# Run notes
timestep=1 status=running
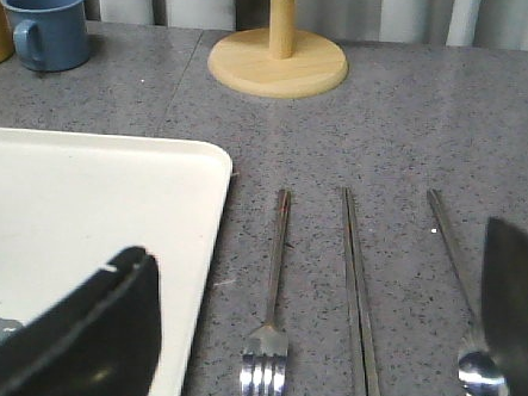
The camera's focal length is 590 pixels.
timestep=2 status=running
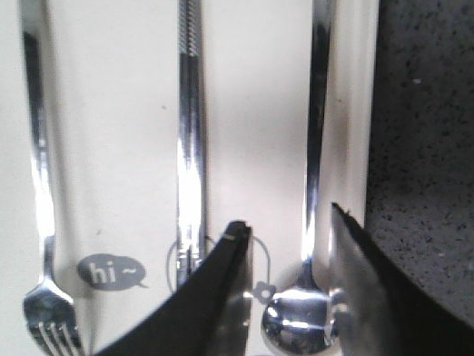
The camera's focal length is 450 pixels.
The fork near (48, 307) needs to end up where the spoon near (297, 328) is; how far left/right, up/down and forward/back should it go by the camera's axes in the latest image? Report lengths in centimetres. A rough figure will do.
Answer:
11 centimeters to the right, 1 centimeter down, 1 centimeter forward
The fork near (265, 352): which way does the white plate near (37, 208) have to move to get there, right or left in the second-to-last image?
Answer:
right
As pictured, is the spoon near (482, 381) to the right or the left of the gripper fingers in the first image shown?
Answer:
right
